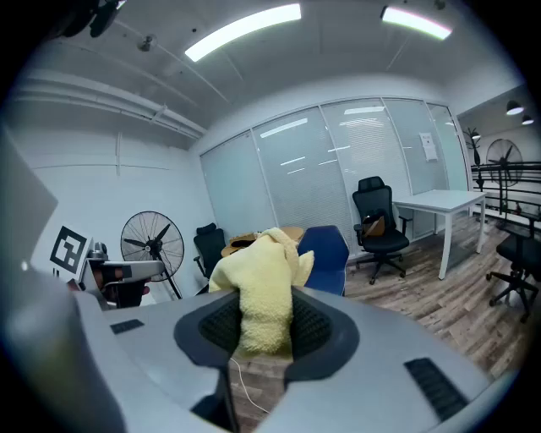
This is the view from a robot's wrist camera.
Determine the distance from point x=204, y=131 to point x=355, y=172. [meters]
2.46 m
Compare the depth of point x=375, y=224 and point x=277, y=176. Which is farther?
Point x=277, y=176
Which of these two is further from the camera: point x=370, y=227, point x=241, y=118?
Point x=241, y=118
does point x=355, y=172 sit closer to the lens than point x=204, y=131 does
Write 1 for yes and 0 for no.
1
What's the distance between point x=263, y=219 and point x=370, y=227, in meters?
1.43 m
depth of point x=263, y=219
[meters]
1.92 m
